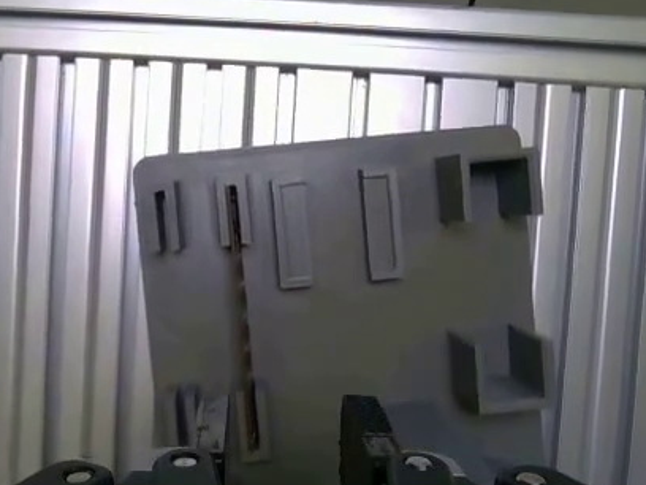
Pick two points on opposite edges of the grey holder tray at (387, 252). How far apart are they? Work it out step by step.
Actual size ≈ 20.4 cm
Opposite edges: (153, 356), (533, 322)
Size in the image = √((533 − 153)² + (356 − 322)²) = 382 px
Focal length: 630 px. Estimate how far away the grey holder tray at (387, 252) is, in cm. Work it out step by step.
Distance = focal length × actual size ÷ size in the image = 630 × 20.4 ÷ 382 = 33.6 cm
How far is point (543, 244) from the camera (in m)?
0.339
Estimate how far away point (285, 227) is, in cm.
32.6
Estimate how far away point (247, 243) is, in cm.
31.2
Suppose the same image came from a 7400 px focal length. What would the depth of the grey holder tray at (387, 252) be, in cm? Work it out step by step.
Distance = focal length × actual size ÷ size in the image = 7400 × 20.4 ÷ 382 = 395.2 cm
